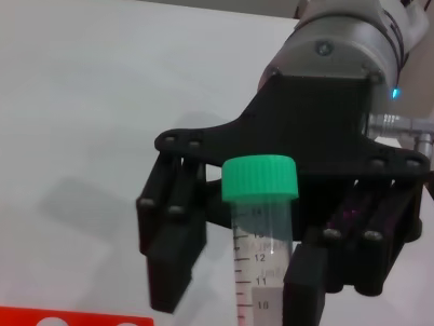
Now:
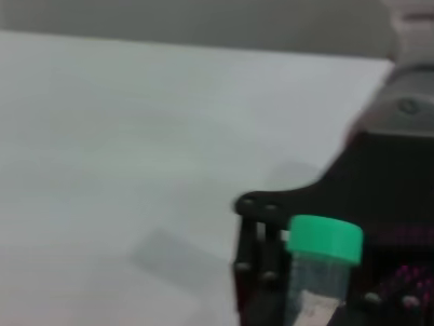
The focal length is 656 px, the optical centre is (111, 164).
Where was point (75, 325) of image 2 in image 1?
out of view
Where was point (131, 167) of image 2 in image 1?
[14, 118]
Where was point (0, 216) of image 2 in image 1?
out of view
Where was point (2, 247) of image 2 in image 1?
out of view
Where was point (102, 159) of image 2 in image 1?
out of view
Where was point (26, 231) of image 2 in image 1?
out of view
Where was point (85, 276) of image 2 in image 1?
out of view
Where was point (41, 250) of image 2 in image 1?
out of view
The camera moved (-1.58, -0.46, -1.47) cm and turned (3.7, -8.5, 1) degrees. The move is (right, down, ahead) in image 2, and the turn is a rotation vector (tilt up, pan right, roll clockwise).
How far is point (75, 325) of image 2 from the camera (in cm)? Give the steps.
In image 1: out of view, so can't triangulate
Depth by eye: about 41.7 cm
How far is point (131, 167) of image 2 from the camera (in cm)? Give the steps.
In image 1: (14, 118)
Lens distortion: small
Corrected for the turn = (14, 118) rotated by (-3.7, 8.5, -1) degrees = (112, 162)
Parallax in x = 112 - 131 = -19 px
Pixels from centre = 112 - 111 = 1 px
Depth = (focal length * move right - pixels from centre * move ahead) / parallax = (656 * (-1.58) - 1 * (-1.47)) / (-19) = (-1036.48 - (-1.47)) / (-19) = -1035.01 / (-19) = 54.5 cm
